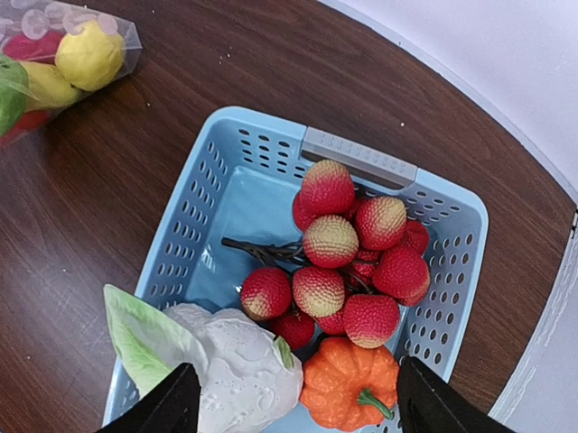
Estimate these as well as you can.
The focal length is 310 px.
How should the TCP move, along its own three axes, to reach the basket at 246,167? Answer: left by 0.04 m; up by 0.02 m; forward by 0.20 m
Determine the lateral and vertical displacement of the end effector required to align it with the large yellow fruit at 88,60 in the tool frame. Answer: left by 0.20 m; up by 0.13 m
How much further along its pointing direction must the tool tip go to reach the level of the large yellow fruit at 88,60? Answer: around 0.20 m
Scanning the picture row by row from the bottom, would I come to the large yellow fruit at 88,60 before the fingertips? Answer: no
